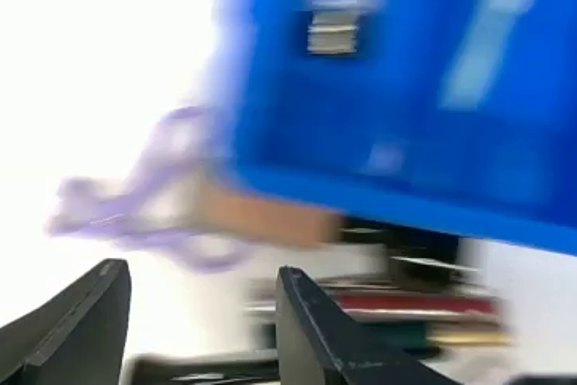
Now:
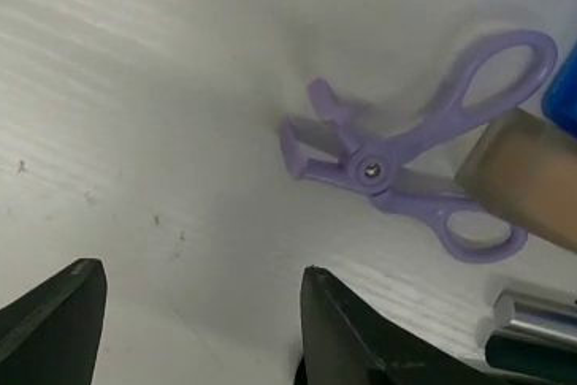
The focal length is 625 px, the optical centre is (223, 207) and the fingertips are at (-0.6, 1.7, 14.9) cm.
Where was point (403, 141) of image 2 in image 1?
[131, 196]
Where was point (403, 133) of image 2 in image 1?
[128, 192]
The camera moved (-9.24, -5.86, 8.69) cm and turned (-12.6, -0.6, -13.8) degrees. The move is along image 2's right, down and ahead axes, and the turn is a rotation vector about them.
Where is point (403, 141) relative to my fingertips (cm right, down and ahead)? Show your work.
In image 1: (131, 196)
Lens distortion: small
Corrected for the turn = (131, 196) rotated by (12.6, 0.6, 13.8) degrees = (157, 35)
Shift in x = 157 - 403 = -246 px
Pixels from centre = 157 - 223 = -66 px
Depth = (focal length * move right - pixels from centre * move ahead) / shift = (625 * (-9.24) - (-66) * 8.69) / (-246) = (-5775 - (-573.54)) / (-246) = -5201.46 / (-246) = 21.1 cm
Right of the camera = (x - centre x) * depth / focal length = (403 - 223) * 21.1 / 625 = 6.1 cm
Down from the camera = (y - centre y) * depth / focal length = (141 - 207) * 21.1 / 625 = -2.2 cm
Offset = (right, down, depth) - fingertips = (6.1, -2.2, 21.1) - (-0.6, 1.7, 14.9) = (6.7, -3.9, 6.2) cm
Between the fingers? no
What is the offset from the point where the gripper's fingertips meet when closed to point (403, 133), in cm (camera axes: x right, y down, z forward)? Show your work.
In image 1: (128, 192)
Lens distortion: small
Corrected for the turn = (128, 192) rotated by (12.6, 0.6, 13.8) degrees = (155, 30)
Shift in x = 155 - 403 = -248 px
Pixels from centre = 155 - 223 = -68 px
Depth = (focal length * move right - pixels from centre * move ahead) / shift = (625 * (-9.24) - (-68) * 8.69) / (-248) = (-5775 - (-590.92)) / (-248) = -5184.08 / (-248) = 20.9 cm
Right of the camera = (x - centre x) * depth / focal length = (403 - 223) * 20.9 / 625 = 6.0 cm
Down from the camera = (y - centre y) * depth / focal length = (133 - 207) * 20.9 / 625 = -2.5 cm
Offset = (right, down, depth) - fingertips = (6.0, -2.5, 20.9) - (-0.6, 1.7, 14.9) = (6.6, -4.2, 6.0) cm
Between the fingers? no
